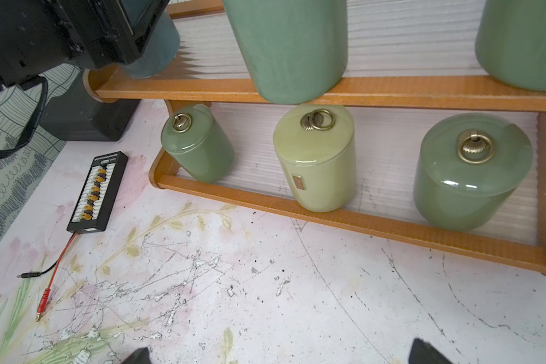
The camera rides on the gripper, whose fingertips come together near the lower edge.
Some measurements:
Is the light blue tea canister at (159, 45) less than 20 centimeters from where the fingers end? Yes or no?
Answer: No.
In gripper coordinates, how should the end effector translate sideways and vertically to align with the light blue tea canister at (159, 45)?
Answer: Left 12.8 centimeters, up 10.5 centimeters.
